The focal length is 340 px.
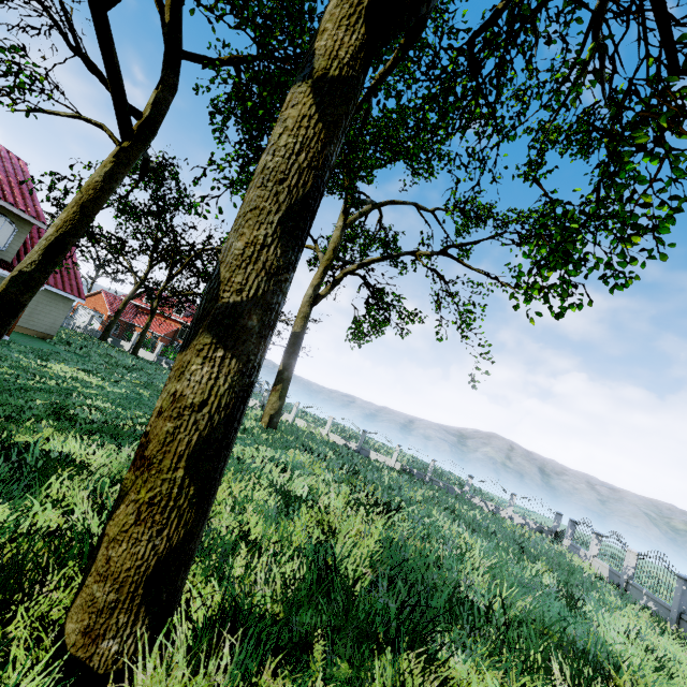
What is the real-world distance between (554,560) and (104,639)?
20436 millimetres

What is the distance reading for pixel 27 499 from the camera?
4840 mm

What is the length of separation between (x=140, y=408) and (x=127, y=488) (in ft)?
41.5

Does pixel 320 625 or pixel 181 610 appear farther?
pixel 320 625

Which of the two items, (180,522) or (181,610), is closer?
(180,522)

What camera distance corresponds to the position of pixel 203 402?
3.35 metres

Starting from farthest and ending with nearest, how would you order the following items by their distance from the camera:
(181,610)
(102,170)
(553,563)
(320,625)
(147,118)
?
(553,563)
(147,118)
(102,170)
(320,625)
(181,610)

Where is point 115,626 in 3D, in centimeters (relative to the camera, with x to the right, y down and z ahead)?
(-208, 257, 313)

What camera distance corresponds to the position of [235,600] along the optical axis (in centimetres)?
472

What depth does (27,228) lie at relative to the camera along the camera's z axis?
18969mm

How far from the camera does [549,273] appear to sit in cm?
870

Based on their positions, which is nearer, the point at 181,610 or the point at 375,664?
the point at 181,610

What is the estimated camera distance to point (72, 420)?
9.79 m

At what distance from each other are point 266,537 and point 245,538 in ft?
1.48

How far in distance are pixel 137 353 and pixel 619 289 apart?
3657 centimetres

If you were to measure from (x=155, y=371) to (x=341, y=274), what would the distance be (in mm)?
16848

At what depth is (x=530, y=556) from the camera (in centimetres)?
1619

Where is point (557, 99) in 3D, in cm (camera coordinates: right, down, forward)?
(740, -844, 1188)

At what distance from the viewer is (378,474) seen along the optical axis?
18.3 meters

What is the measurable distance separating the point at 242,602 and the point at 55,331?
26211mm

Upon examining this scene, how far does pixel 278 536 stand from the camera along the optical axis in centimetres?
725

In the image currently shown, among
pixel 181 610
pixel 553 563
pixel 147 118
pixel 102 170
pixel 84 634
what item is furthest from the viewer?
pixel 553 563

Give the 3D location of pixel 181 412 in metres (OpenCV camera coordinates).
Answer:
(-1.56, 0.67, 3.31)
